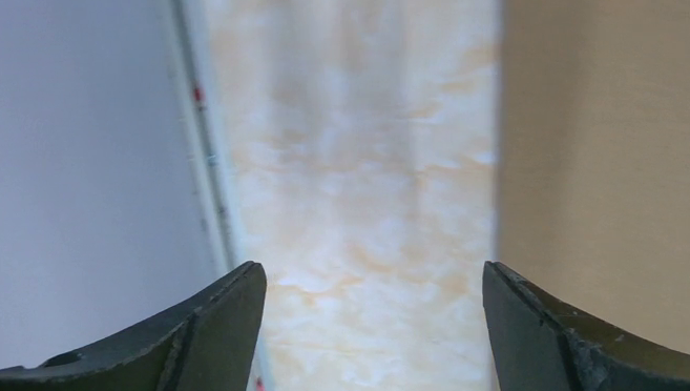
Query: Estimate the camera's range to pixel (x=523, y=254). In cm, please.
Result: 20.6 centimetres.
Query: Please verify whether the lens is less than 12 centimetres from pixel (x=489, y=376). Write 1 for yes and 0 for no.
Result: 0
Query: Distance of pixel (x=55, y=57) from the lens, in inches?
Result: 8.1 inches.
